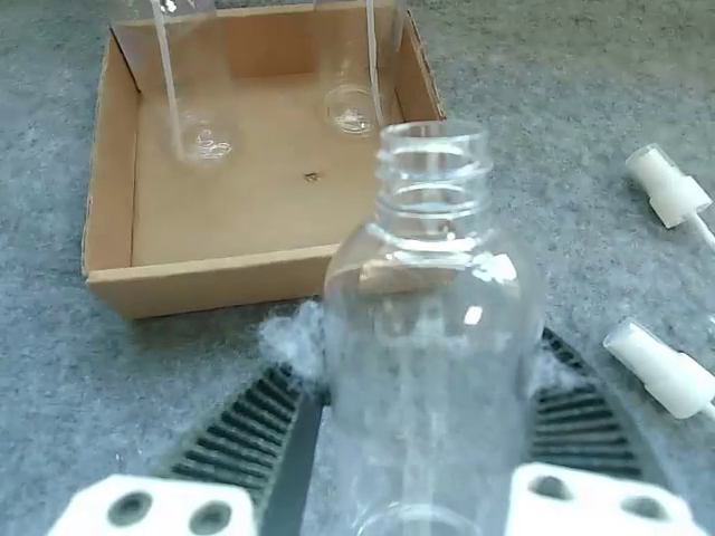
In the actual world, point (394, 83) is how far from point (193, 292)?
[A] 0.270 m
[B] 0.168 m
[B] 0.168 m

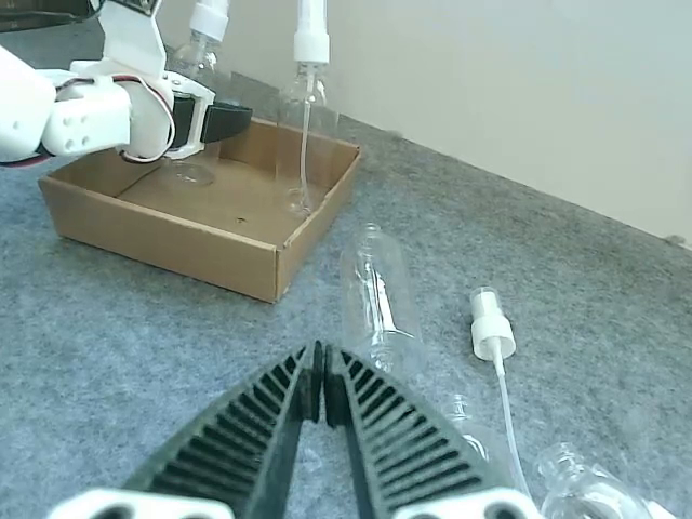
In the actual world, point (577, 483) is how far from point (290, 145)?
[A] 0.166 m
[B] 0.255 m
[B] 0.255 m

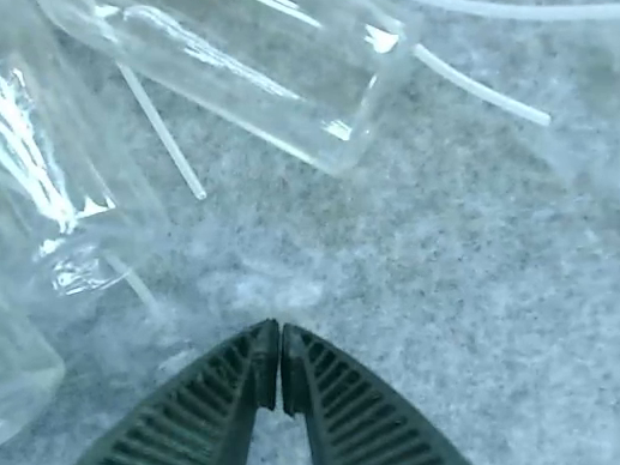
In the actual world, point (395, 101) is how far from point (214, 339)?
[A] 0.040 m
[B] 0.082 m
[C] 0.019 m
[B] 0.082 m

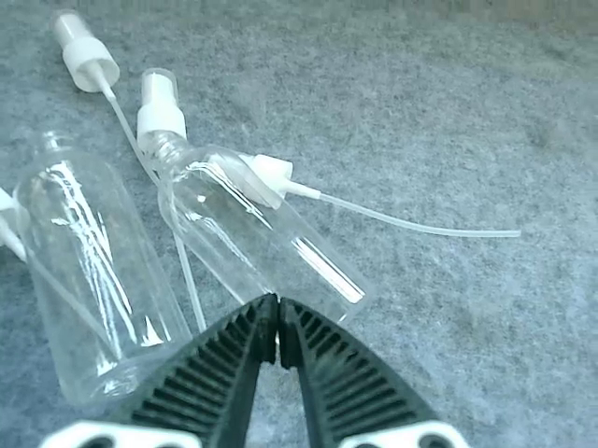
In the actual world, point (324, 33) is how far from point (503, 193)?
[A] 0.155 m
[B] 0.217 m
[A] 0.155 m

